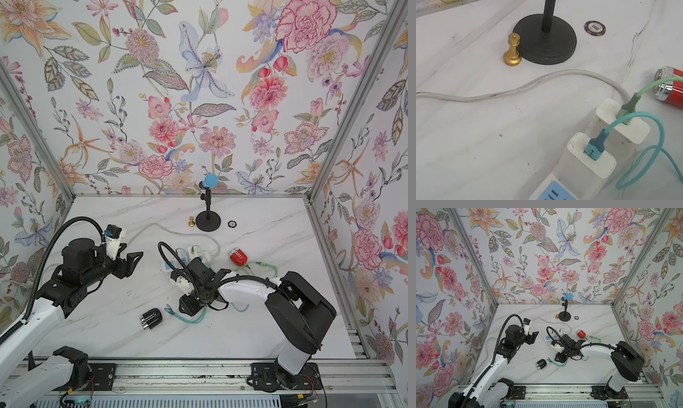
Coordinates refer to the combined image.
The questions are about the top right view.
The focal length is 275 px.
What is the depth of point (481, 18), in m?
0.50
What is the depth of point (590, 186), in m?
0.27
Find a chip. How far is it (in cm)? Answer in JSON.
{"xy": [595, 28], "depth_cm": 51.4}
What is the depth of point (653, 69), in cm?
46.3
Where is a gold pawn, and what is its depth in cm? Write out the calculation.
Pixel: (512, 51)
Endpoints: (512, 33), (512, 66)
Size in pixels = 66 - 33 = 33 px
Real size ≈ 4.9 cm
Depth = focal length × real size / size in pixels = 275 × 4.9 / 33 = 40.8 cm
